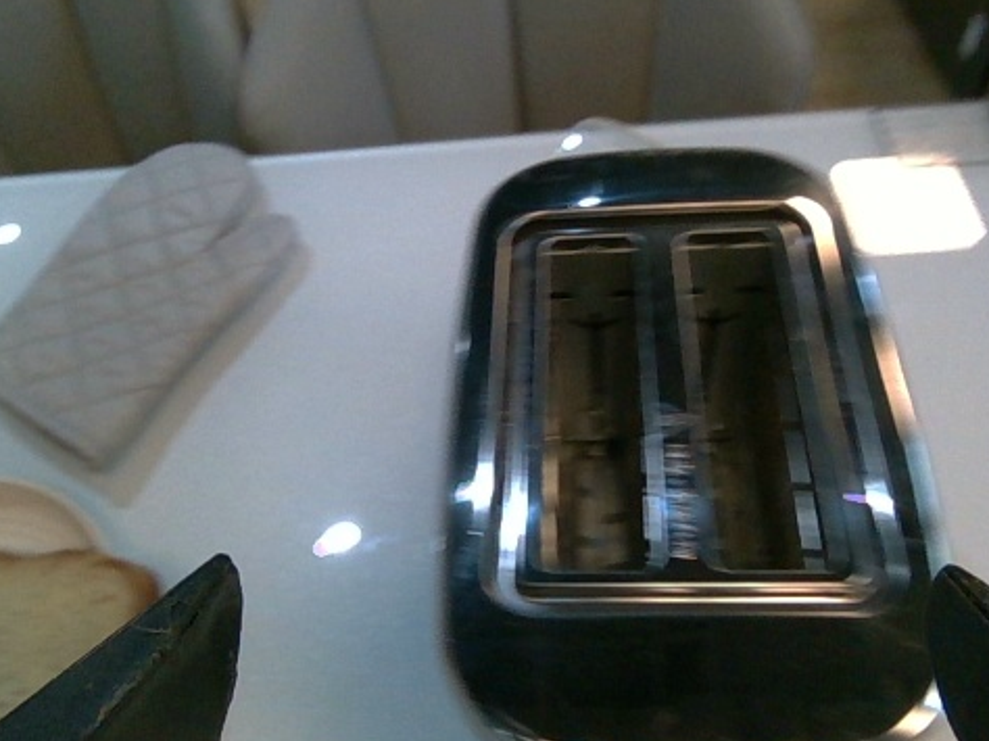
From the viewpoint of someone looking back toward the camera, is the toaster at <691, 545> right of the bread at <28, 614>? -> no
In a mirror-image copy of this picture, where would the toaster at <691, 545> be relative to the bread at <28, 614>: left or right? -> left
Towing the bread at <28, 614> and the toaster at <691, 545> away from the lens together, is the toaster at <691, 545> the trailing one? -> yes
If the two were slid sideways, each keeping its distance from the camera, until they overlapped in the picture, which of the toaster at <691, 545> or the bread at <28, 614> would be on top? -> the toaster
